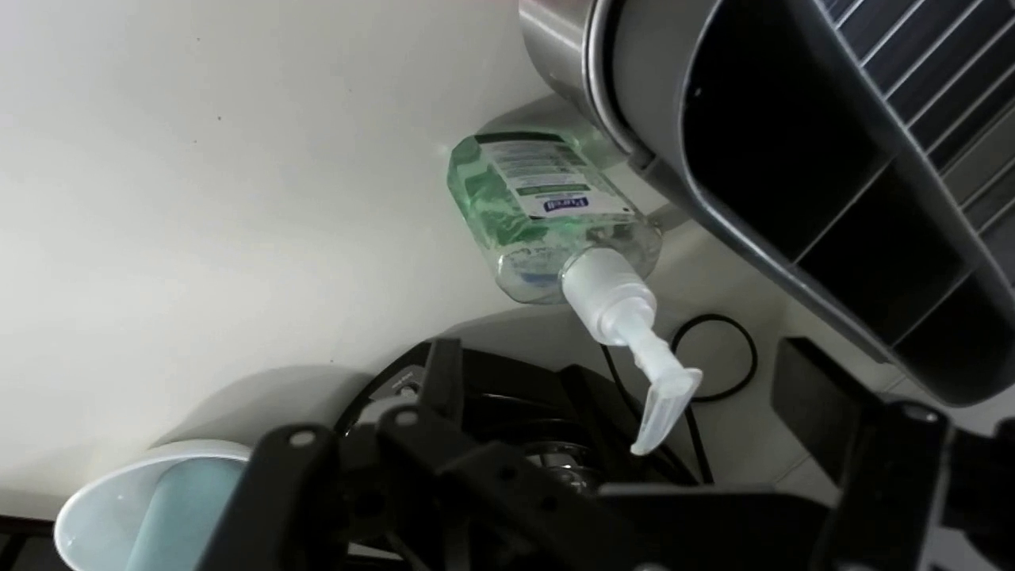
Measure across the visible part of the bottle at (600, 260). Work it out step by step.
Physical size ≈ 5.5 cm
Endpoints: (547, 303), (649, 222)
Size in the image = √((649 - 547)² + (303 - 222)²) = 130 px
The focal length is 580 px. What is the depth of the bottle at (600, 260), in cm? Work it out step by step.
Depth = focal length · physical size / size in the image = 580 · 5.5 / 130 = 24.5 cm
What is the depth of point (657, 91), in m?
0.147
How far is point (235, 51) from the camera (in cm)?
24.3
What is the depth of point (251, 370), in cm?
34.3
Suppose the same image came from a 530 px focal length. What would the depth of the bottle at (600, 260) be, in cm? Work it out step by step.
Depth = focal length · physical size / size in the image = 530 · 5.5 / 130 = 22.4 cm
